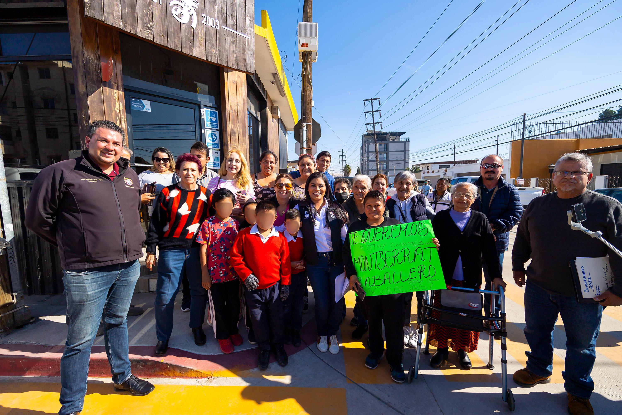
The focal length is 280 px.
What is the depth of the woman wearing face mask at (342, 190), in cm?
378.3
